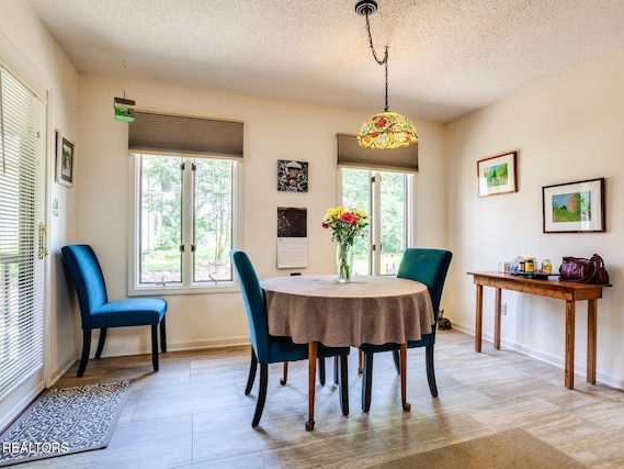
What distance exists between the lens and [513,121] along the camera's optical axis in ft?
11.7

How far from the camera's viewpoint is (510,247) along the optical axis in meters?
3.62

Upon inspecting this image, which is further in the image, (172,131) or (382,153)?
(382,153)

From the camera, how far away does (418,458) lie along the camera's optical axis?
1786 millimetres

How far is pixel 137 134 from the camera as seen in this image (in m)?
3.37

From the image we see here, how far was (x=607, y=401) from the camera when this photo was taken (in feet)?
7.85

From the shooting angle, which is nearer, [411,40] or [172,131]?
[411,40]

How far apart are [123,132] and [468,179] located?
3.78m

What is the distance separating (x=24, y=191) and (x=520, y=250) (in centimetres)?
415

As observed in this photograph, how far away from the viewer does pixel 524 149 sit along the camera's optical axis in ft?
11.3

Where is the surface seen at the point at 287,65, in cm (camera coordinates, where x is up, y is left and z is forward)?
(146, 21, 303)

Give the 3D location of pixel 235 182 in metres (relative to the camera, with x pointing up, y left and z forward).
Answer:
(0.54, 0.81, 3.71)

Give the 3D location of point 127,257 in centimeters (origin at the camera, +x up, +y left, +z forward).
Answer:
(-22, 174, 337)

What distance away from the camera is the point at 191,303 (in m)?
3.55

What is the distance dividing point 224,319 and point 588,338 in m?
3.21

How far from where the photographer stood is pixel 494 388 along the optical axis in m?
2.61

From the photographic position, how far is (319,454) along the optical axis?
183 centimetres

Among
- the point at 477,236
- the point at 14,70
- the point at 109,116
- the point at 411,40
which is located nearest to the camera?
the point at 14,70

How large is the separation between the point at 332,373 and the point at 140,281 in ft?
6.76

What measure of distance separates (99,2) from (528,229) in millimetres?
3942

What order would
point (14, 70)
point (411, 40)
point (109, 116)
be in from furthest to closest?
point (109, 116) > point (411, 40) > point (14, 70)

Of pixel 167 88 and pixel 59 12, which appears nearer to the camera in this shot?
pixel 59 12

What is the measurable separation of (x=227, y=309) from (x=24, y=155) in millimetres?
2101
